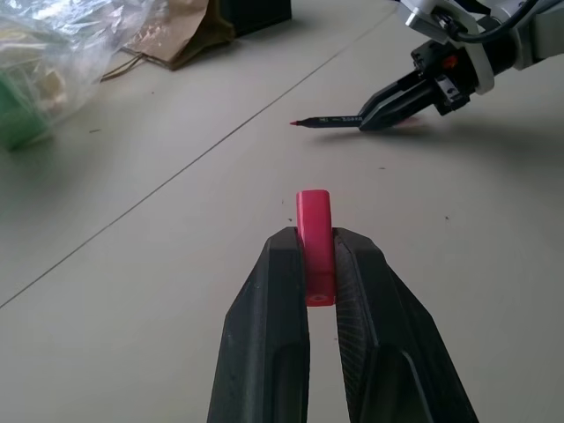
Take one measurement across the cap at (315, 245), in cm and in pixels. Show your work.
True span ≈ 3.1 cm
Edge pixels: (312, 191), (320, 306)
Span in pixels = √((320 - 312)² + (306 - 191)²) = 115 px
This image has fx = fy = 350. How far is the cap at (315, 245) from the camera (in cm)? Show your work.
Depth = focal length × true span / span in pixels = 350 × 3.1 / 115 = 9.4 cm
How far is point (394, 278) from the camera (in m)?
0.073
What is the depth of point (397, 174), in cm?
28.2
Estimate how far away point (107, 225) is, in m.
0.252
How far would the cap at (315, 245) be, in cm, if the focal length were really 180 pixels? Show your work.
Depth = focal length × true span / span in pixels = 180 × 3.1 / 115 = 4.9 cm
